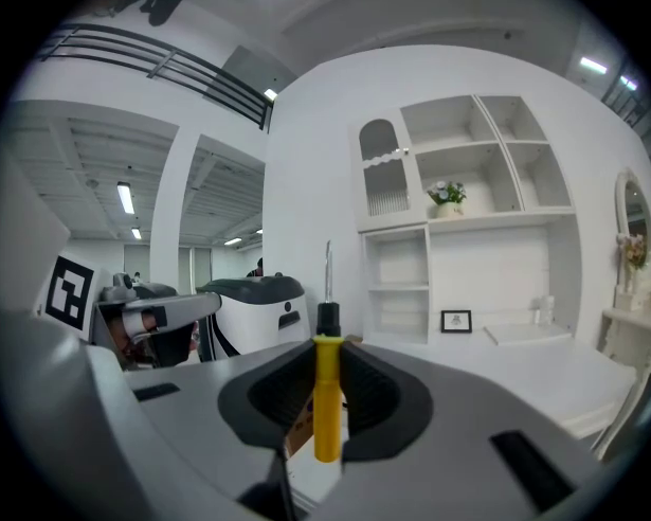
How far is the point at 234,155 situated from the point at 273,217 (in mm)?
863

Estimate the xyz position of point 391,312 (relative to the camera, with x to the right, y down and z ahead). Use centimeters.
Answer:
(37.2, 29.8, 84.1)

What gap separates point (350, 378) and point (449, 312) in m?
0.855

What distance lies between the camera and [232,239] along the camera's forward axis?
4.689 metres

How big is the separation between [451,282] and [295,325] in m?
0.870

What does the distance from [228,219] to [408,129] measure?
4.013m

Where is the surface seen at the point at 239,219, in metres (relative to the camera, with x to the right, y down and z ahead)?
(-2.114, -1.005, 3.639)

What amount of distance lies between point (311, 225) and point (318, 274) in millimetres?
376

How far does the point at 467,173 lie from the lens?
60.8 centimetres

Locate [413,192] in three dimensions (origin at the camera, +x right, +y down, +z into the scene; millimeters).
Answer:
(350, -276, 563)

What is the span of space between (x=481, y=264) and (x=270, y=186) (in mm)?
1793

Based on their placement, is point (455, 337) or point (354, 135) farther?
point (354, 135)

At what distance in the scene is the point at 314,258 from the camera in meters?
1.164

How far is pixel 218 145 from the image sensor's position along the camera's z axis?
4.009 feet

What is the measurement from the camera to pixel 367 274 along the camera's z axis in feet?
2.287

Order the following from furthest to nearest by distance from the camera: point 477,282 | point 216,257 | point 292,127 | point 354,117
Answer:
point 216,257 → point 292,127 → point 354,117 → point 477,282

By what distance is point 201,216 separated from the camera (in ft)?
10.211

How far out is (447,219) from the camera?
507 millimetres

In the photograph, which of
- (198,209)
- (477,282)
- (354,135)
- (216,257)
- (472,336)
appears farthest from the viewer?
(216,257)

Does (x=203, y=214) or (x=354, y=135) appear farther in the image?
(x=203, y=214)

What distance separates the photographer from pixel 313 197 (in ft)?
3.870

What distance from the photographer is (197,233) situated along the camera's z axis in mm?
4122
